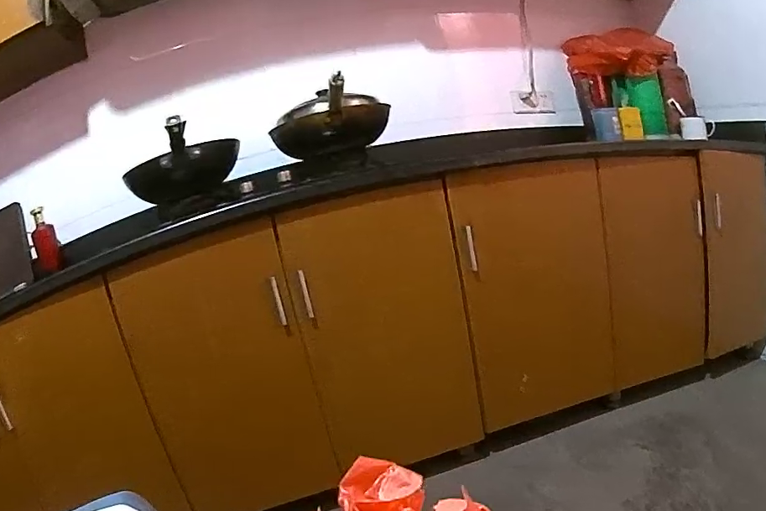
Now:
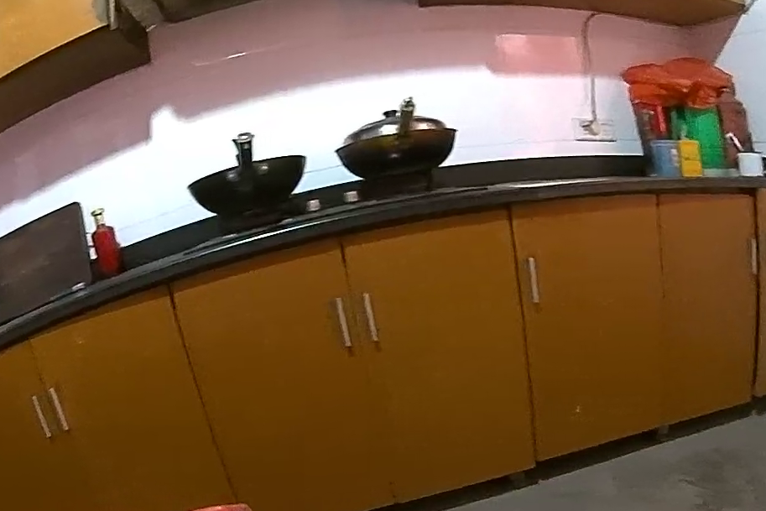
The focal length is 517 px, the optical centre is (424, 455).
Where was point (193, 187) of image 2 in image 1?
[128, 177]
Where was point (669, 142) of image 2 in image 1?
[609, 110]
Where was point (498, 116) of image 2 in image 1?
[436, 92]
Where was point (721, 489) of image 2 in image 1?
[677, 452]
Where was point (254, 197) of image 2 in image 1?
[189, 184]
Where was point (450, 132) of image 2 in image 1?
[384, 108]
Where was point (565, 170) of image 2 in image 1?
[503, 142]
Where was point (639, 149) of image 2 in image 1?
[580, 119]
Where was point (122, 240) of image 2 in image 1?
[62, 237]
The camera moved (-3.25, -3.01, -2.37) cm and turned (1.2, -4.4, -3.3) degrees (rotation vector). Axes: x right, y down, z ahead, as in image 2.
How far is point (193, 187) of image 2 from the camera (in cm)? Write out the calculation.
Same point in image 1: (128, 177)
Lens distortion: too large to triangulate
Depth ≈ 105.6 cm
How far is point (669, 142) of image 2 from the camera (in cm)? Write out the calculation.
Same point in image 1: (609, 110)
Lens distortion: too large to triangulate
Depth ≈ 135.2 cm
